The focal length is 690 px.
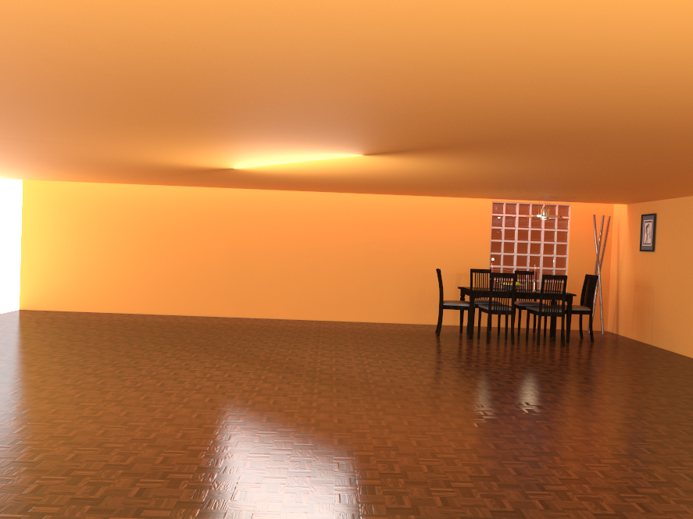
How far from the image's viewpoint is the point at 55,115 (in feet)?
12.7

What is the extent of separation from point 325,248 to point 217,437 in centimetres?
582

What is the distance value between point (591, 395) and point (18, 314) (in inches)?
274

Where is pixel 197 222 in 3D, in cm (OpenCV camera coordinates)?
(-201, -50, 933)

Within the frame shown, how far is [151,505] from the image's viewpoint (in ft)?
8.93

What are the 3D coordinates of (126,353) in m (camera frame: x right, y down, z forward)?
(-1.96, 0.84, 6.17)

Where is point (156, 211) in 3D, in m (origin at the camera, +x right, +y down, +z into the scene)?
(-2.55, -0.64, 9.32)

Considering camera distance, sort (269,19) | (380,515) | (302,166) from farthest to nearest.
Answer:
1. (302,166)
2. (380,515)
3. (269,19)

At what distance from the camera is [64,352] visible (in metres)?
6.13

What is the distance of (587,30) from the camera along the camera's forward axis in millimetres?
2042

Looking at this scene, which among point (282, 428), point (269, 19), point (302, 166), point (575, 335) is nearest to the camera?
point (269, 19)

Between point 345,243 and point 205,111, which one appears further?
point 345,243

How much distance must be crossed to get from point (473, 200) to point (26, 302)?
617cm

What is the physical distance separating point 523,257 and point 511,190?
2151 mm

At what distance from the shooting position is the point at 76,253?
9.31 metres

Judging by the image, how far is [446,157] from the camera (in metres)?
5.02

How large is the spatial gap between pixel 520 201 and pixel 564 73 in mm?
7069

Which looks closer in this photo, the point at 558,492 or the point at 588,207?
the point at 558,492

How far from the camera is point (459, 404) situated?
469 centimetres

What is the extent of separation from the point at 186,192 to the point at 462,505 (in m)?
7.25

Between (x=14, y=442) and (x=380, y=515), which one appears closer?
(x=380, y=515)

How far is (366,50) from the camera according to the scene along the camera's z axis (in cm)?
234

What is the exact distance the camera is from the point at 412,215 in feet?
30.8
